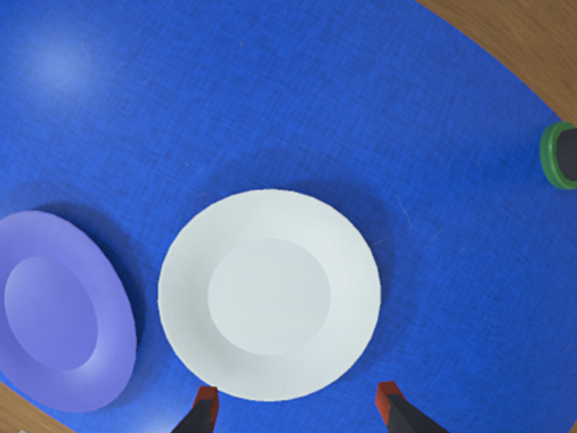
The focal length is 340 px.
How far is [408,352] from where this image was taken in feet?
1.137

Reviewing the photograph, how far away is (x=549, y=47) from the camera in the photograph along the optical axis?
1.095 meters

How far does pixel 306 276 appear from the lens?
0.327 m

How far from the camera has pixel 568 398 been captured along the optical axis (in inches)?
15.12

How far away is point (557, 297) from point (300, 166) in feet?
1.302

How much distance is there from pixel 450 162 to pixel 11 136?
1.616 ft

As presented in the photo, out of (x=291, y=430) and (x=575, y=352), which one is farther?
(x=575, y=352)

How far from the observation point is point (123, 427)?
324 mm

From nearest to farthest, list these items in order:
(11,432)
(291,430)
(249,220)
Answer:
(249,220)
(291,430)
(11,432)

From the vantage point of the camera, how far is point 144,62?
1.000ft

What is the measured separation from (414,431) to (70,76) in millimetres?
411

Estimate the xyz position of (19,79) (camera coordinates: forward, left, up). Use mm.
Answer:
(291, 312, 163)

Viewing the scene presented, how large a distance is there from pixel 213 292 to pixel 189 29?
10.58 inches

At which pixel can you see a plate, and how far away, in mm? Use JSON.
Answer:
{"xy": [269, 295], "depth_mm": 325}

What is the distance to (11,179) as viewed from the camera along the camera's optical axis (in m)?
0.297

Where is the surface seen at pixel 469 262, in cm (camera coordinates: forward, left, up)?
(34.6, -20.4, -5.1)

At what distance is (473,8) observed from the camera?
105.5 cm

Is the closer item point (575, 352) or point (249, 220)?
point (249, 220)
